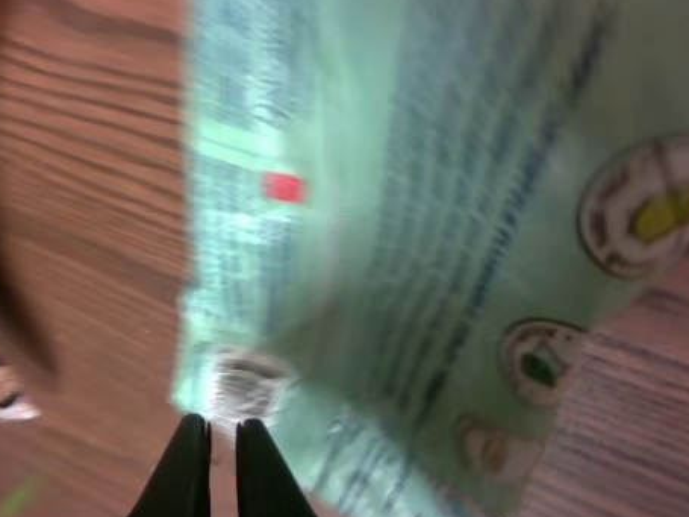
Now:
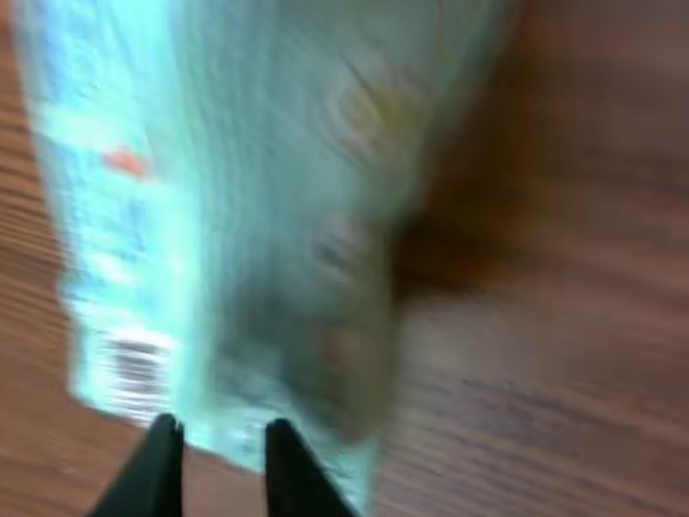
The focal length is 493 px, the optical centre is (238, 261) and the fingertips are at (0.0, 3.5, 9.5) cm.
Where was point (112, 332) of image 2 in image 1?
[231, 351]
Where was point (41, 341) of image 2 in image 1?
[142, 346]
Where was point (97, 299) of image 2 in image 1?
[212, 315]
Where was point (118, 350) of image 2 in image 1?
[238, 371]
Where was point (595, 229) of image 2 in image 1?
out of view
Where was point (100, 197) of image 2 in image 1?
[238, 218]
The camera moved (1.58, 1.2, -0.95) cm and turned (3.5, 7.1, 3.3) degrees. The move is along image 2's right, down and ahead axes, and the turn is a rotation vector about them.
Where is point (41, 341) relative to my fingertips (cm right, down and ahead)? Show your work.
In image 1: (142, 346)
Lens distortion: small
Corrected for the turn = (142, 346) rotated by (-3.5, -7.1, -3.3) degrees = (81, 388)
Shift in y = 388 - 341 = 47 px
Pixels from centre = 388 - 261 = 127 px
Depth = (focal length · move down - pixels from centre · move ahead) / shift = (493 · 1.2 - 127 · (-0.95)) / 47 = (591.6 - (-120.65)) / 47 = 712.25 / 47 = 15.2 cm
Right of the camera = (x - centre x) · depth / focal length = (41 - 238) · 15.2 / 493 = -6.1 cm
Down from the camera = (y - centre y) · depth / focal length = (341 - 261) · 15.2 / 493 = 2.5 cm
Offset = (right, down, depth) - fingertips = (-6.1, 2.5, 15.2) - (0.0, 3.5, 9.5) = (-6.1, -1.0, 5.7) cm
Between the fingers? no
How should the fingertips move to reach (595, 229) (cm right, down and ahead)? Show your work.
In image 1: out of view, so can't triangulate
Depth by eye ≈ 8.5 cm
Right of the camera = (x - centre x) · depth / focal length = (595 - 238) · 8.5 / 493 = 6.2 cm
Down from the camera = (y - centre y) · depth / focal length = (229 - 261) · 8.5 / 493 = -0.6 cm
Offset = (right, down, depth) - fingertips = (6.2, -0.6, 8.5) - (0.0, 3.5, 9.5) = (6.2, -4.1, -1.0) cm
Between the fingers? no
